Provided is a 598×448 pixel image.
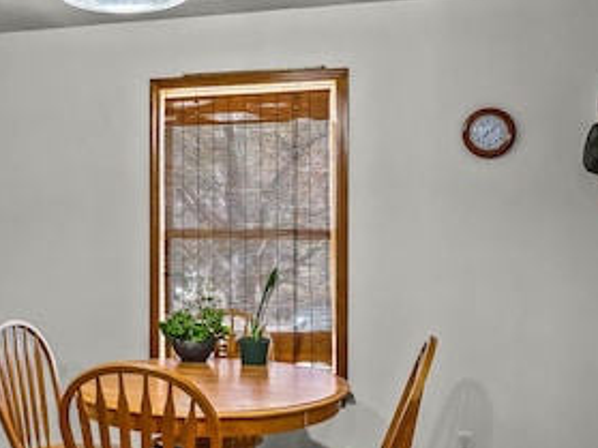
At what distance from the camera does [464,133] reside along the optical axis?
12.0ft

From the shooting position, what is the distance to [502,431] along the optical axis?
3.61 meters

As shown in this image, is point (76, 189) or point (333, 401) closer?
point (333, 401)

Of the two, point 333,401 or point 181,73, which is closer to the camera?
point 333,401

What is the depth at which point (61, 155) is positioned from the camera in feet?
13.1

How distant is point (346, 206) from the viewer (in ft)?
12.3

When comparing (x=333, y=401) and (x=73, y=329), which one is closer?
(x=333, y=401)

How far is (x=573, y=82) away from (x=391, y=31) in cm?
80

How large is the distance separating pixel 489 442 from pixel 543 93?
1543 millimetres

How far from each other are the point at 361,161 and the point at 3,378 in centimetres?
186

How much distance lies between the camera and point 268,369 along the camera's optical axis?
3.21 meters

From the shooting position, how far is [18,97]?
159 inches

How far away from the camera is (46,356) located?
3.49 m

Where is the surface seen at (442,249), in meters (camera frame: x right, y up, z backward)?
(0.63, -0.12, -3.67)

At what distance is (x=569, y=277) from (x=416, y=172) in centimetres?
79

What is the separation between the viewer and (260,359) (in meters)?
3.21

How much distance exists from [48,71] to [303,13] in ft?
4.39

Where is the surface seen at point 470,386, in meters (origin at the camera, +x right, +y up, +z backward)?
(0.75, -0.73, -3.63)

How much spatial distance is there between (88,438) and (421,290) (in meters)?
1.95

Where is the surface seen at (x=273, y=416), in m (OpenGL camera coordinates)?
(-0.08, -0.59, -2.41)

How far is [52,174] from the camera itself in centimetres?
398
